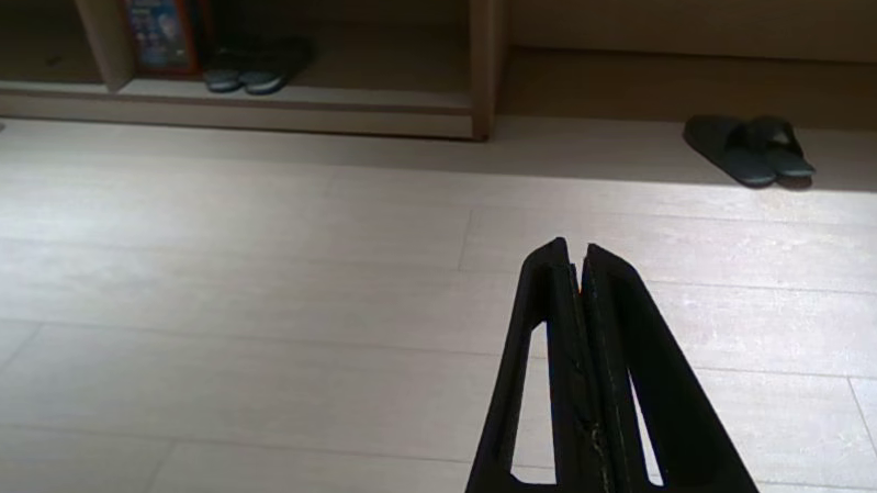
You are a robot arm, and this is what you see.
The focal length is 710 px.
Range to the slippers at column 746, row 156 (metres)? 1.474 m
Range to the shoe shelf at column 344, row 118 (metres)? 1.532 m
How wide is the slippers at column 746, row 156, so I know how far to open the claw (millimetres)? 224 mm
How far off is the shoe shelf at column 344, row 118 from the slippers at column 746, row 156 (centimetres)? 86.1 cm
